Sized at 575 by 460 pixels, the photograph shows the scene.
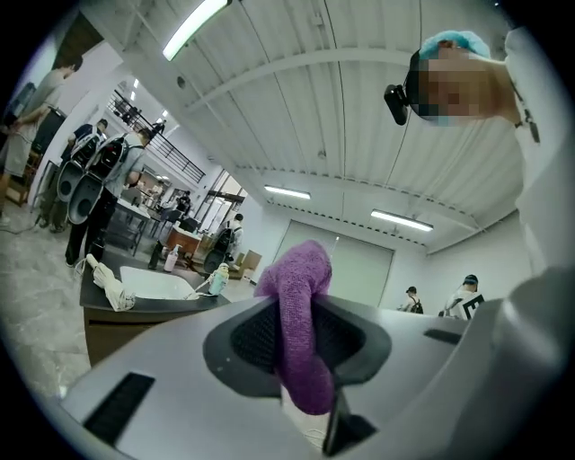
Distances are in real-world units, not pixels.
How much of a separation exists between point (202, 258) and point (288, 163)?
3285mm

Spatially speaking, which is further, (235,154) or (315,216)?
(315,216)

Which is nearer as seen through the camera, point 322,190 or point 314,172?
point 314,172

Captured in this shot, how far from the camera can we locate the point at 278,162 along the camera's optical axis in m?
2.632

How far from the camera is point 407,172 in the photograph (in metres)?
1.544

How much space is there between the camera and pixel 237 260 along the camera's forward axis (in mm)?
4455

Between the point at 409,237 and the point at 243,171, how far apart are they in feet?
16.354

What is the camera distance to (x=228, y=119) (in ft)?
6.220

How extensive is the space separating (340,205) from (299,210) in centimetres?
164.8

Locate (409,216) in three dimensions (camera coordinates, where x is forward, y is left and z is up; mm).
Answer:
(2351, -2556, 288)

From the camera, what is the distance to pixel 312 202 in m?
3.730

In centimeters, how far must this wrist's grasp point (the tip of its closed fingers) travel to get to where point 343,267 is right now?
413.1

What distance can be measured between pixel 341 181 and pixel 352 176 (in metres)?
0.231

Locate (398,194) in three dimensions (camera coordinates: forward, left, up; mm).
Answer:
(1946, -1880, 606)

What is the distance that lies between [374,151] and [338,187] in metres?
0.918

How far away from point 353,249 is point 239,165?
401.8 cm

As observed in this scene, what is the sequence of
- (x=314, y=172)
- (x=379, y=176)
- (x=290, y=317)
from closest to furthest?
(x=290, y=317), (x=379, y=176), (x=314, y=172)

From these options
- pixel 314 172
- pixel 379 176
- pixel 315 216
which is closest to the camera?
pixel 379 176

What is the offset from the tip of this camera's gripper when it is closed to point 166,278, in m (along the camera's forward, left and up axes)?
(0.547, 0.783, -0.260)

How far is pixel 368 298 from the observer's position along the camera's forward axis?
332.9 centimetres

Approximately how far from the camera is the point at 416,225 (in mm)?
1909

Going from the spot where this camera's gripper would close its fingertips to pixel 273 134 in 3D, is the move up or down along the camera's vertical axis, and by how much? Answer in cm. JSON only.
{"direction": "up", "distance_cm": 162.9}

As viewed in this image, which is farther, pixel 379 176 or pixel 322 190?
pixel 322 190

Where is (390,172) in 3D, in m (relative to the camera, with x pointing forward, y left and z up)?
(1.703, -1.533, 0.877)

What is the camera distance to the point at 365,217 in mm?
3277

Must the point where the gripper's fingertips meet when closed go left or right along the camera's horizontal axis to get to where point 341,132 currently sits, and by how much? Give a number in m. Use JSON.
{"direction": "right", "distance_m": 0.678}

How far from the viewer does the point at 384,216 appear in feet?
7.153
